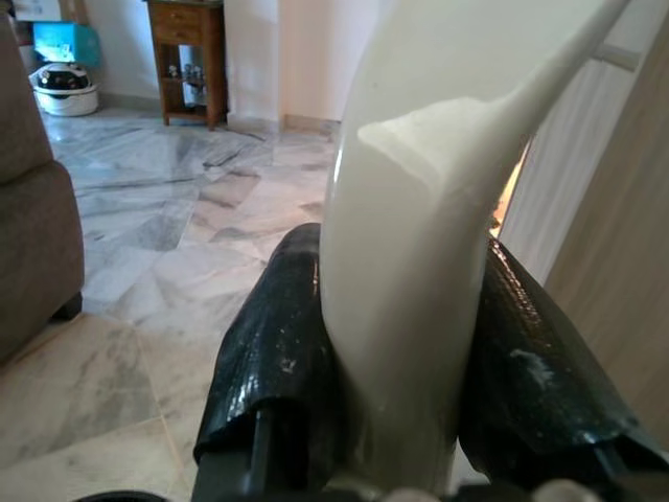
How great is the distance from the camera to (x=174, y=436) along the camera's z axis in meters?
0.904

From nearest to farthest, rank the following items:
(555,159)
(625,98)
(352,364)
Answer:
(352,364) < (625,98) < (555,159)

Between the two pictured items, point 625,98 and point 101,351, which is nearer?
point 625,98

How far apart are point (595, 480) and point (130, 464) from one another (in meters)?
0.974

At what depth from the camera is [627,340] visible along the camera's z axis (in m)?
0.850

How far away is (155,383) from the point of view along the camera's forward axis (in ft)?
3.334

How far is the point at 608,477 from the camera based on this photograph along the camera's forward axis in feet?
0.258

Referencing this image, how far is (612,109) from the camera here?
0.716 metres

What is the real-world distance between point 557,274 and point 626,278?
0.402ft

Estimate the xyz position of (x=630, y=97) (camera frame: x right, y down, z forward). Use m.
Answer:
(0.460, -0.231, 0.651)

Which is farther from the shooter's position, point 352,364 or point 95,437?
point 95,437

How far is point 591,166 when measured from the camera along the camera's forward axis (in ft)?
2.469

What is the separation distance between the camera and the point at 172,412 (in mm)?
952

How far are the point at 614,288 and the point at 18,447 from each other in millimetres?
1218

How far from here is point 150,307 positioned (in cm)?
123.3

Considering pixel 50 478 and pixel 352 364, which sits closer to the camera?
pixel 352 364

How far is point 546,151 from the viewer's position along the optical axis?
96.7cm

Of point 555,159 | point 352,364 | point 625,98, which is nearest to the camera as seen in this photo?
point 352,364

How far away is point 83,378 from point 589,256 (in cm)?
113.2

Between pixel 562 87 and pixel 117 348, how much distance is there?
3.987 feet

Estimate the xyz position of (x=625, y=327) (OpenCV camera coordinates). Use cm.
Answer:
(58.0, 15.9, 83.8)

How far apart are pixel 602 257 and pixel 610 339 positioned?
19.3 centimetres

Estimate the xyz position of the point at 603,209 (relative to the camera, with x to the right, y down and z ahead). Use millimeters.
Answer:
(473, -66, 737)
